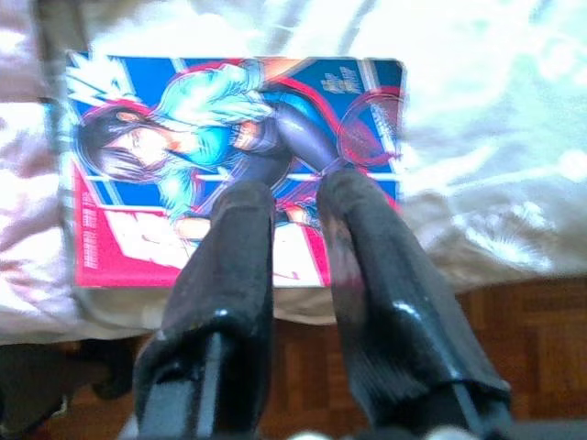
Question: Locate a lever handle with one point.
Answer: I can't see the lever handle here.

Question: Locate a comic book with one point.
Answer: x=229, y=137

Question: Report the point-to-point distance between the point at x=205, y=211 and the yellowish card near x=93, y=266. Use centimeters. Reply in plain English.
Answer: I don't see the yellowish card anywhere in the frame.

